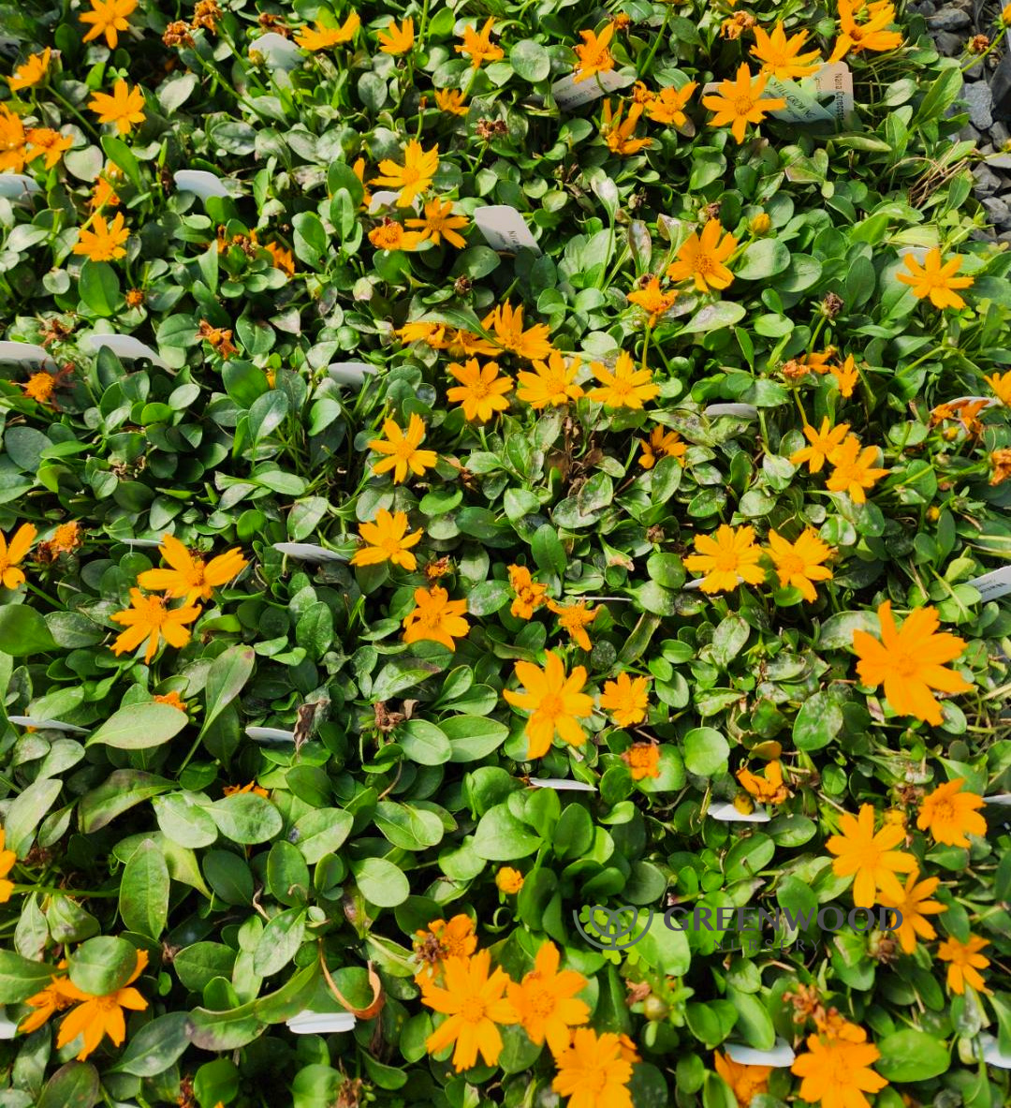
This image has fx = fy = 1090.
Comparing how far the green leaf at (139, 726) and the white plastic plant tag at (123, 347) are from the camera, the nearer is the green leaf.
For the green leaf at (139, 726), the width is 1.6 centimeters.
Relative to the camera, the orange flower at (910, 663) sits at a depth of 35.4 centimeters.
The actual distance between the green leaf at (139, 726) and the white plastic plant tag at (123, 347) is close to 16.3 centimeters.
The physical width of the orange flower at (910, 663) comes out to 4.1 centimeters.
